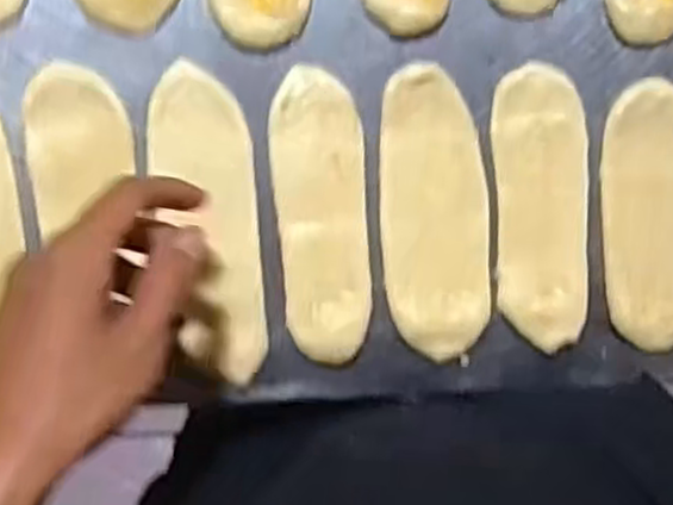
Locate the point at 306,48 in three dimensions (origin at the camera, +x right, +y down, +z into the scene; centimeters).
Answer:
(-1.7, -11.8, 54.2)

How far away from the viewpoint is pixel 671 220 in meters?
0.560

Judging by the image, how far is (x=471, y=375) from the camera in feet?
1.901

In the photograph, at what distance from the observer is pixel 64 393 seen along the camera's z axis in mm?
374

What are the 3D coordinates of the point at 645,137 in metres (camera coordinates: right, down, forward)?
(0.187, -0.070, 0.550)

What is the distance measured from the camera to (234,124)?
545 mm

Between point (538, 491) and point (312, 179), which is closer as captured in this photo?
point (538, 491)

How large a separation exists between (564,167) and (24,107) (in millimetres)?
312

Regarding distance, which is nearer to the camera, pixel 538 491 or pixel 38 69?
pixel 538 491

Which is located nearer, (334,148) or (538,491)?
(538,491)

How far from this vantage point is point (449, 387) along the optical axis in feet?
1.897

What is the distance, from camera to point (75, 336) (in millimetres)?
382

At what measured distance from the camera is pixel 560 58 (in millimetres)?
546

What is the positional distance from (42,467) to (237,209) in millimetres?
220

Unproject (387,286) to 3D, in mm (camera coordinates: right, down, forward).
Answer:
(31, 20, 558)

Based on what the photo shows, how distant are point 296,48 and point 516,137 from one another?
0.460ft

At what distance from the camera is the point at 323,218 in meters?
0.553

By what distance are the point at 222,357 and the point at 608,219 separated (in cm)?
24.6

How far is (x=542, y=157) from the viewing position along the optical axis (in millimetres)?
554

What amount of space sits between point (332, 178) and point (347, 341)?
0.097 metres

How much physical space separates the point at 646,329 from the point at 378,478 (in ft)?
0.671
